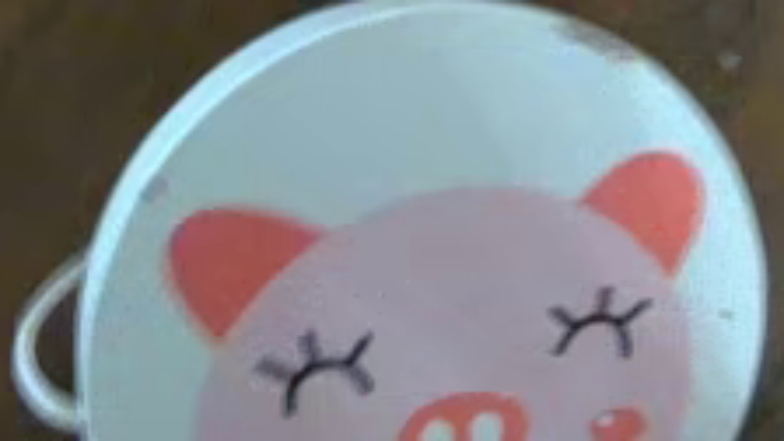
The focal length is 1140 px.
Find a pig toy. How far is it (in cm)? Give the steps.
Location: (446, 393)
Edge pixels: (196, 428), (689, 363)
Size in pixels = sqrt((689 - 196)^2 + (428 - 363)^2) = 497 px
Actual size ≈ 3.6 cm
Depth = focal length * actual size / size in pixels = 1140 * 3.6 / 497 = 8.3 cm
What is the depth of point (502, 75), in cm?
7.6
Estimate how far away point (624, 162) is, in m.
0.079
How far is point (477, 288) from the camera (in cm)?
7.9
